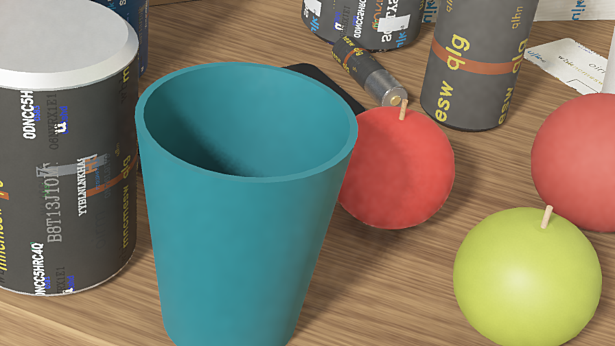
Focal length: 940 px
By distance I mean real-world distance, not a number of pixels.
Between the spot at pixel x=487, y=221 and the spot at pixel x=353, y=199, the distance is 0.07 m.
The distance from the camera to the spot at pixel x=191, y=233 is 0.33 m.
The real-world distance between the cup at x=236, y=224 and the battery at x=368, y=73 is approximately 0.26 m.
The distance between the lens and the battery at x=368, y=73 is 0.56 m.
